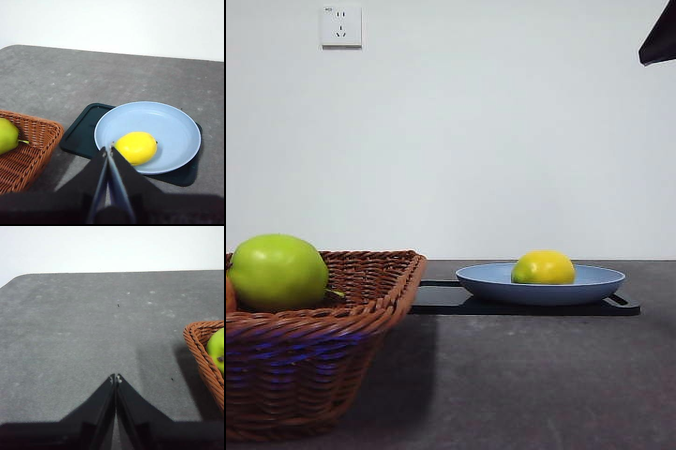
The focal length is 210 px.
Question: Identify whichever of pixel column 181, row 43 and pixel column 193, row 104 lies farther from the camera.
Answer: pixel column 181, row 43

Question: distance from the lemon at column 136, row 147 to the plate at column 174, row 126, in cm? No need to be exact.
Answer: around 13 centimetres

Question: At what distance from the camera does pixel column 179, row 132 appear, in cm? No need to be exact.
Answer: around 42 centimetres

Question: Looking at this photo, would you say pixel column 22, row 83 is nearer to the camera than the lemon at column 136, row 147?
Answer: no

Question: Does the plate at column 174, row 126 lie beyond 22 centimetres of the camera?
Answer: yes

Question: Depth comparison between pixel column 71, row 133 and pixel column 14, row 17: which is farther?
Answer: pixel column 14, row 17

